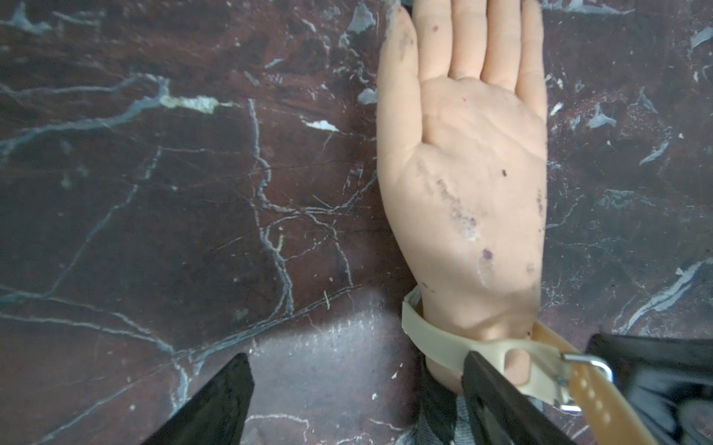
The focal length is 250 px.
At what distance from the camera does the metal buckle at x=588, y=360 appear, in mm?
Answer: In this image, the depth of the metal buckle at x=588, y=360 is roughly 84 mm.
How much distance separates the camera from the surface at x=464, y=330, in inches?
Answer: From where the picture was taken, the surface at x=464, y=330 is about 3.9 in away.
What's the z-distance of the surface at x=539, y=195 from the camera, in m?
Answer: The surface at x=539, y=195 has a depth from the camera of 0.105 m.
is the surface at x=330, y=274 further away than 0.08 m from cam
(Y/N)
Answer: Y
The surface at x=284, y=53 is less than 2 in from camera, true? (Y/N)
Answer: N
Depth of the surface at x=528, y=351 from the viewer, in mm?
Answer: In this image, the depth of the surface at x=528, y=351 is roughly 95 mm.
